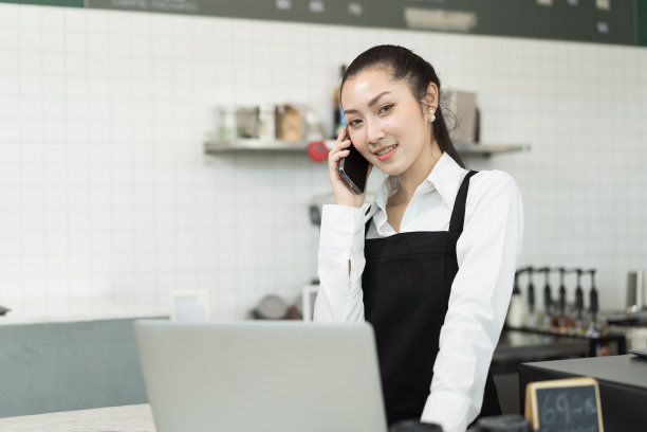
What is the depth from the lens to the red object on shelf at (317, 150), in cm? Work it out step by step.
Edge pixels: (306, 151), (329, 151)
True size across the line of sight ≈ 10.3 cm
Apparent size = 329 − 306 = 23 px
Focal length ≈ 720 px
Distance = focal length × true size ÷ apparent size = 720 × 10.3 ÷ 23 = 322.4 cm
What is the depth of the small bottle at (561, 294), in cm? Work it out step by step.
Edge pixels: (560, 267), (560, 328)
True size across the line of sight ≈ 30.1 cm
Apparent size = 328 − 267 = 61 px
Distance = focal length × true size ÷ apparent size = 720 × 30.1 ÷ 61 = 355.3 cm
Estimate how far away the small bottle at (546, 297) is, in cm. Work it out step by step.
Edge pixels: (546, 267), (546, 327)
True size across the line of sight ≈ 30.1 cm
Apparent size = 327 − 267 = 60 px
Distance = focal length × true size ÷ apparent size = 720 × 30.1 ÷ 60 = 361.2 cm
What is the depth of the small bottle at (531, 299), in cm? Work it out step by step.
Edge pixels: (531, 267), (530, 324)
True size across the line of sight ≈ 29.1 cm
Apparent size = √((531 − 530)² + (324 − 267)²) = 57 px
Distance = focal length × true size ÷ apparent size = 720 × 29.1 ÷ 57 = 367.6 cm
